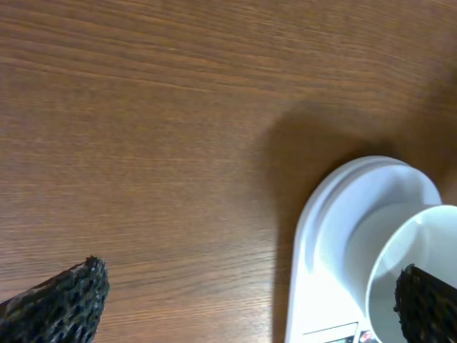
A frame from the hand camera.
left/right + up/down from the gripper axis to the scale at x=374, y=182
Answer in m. You'd move 0.098 m right and 0.049 m down.
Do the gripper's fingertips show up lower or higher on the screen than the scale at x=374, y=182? The gripper's fingertips are lower in the shot.
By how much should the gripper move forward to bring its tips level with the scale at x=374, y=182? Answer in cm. Around 15.6 cm to go.
